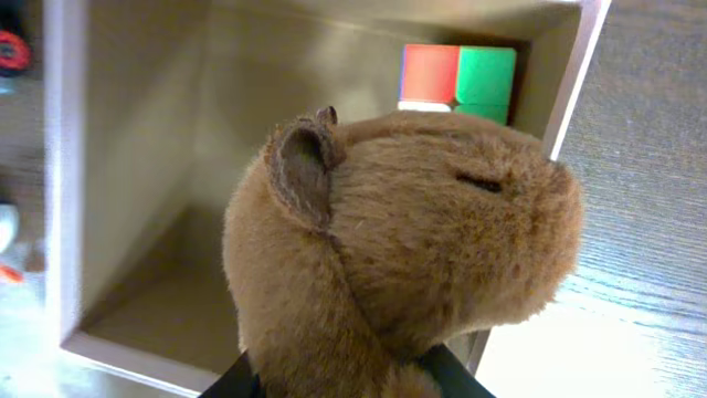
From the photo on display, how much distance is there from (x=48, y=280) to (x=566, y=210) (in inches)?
14.30

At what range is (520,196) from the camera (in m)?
0.071

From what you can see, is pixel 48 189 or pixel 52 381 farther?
pixel 52 381

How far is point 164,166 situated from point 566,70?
219mm

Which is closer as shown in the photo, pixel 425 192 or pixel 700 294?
pixel 425 192

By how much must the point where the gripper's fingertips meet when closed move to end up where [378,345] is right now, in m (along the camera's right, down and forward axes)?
(0.005, -0.009, -0.031)

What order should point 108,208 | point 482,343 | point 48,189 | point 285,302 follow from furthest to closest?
point 48,189 > point 108,208 > point 482,343 > point 285,302

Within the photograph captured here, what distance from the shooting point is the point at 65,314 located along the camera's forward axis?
0.551 ft

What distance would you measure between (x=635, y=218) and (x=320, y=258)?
23.2 centimetres

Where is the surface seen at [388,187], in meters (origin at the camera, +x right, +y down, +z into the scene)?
(0.007, -0.002, 0.070)

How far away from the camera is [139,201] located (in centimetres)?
20.9

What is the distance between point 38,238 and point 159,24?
0.206 meters

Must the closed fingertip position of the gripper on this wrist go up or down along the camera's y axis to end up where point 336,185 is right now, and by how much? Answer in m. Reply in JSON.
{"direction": "up", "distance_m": 0.037}

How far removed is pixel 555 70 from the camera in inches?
4.93

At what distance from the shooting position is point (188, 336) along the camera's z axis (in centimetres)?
18.9

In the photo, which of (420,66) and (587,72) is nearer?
(420,66)

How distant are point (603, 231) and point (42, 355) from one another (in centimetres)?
44.0

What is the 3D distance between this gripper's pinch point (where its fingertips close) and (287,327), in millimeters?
35

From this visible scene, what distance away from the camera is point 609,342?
23.2 cm

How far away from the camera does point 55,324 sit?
0.545 ft

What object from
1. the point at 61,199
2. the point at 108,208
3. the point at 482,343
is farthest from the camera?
the point at 108,208

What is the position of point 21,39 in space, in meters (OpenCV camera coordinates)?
(-0.223, -0.107, 0.241)

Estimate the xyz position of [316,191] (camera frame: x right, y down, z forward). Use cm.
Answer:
(-0.7, -0.1, 7.0)

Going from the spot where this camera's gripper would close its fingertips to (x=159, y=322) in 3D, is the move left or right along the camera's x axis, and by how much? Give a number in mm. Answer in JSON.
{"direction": "left", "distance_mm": 105}

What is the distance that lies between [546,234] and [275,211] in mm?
53

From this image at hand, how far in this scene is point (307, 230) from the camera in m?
0.068

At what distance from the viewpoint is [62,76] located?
14.9cm
